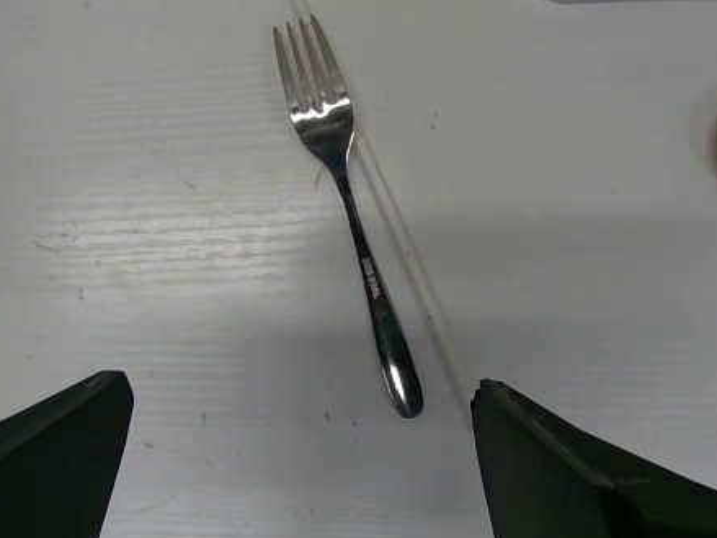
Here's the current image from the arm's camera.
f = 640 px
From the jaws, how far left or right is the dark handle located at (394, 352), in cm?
right 3.5 cm
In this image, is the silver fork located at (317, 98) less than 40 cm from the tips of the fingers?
yep
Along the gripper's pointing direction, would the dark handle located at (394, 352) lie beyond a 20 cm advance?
nope
